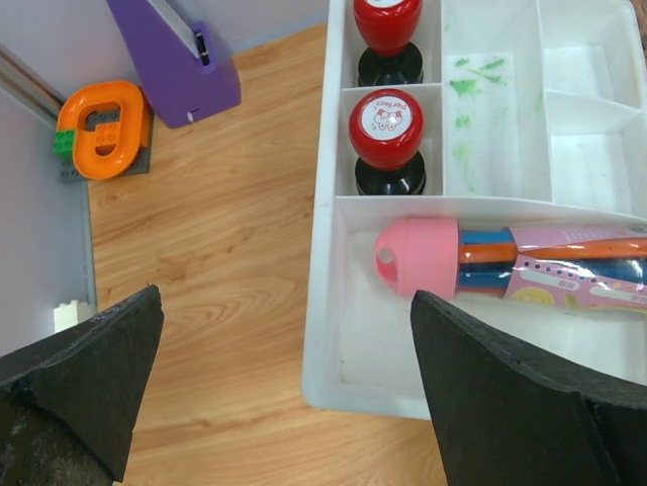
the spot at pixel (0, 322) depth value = 415 millimetres.
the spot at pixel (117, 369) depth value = 106 millimetres.
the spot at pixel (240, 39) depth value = 570 millimetres.
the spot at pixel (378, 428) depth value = 424 millimetres.
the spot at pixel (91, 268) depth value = 525 millimetres.
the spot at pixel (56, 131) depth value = 583 millimetres.
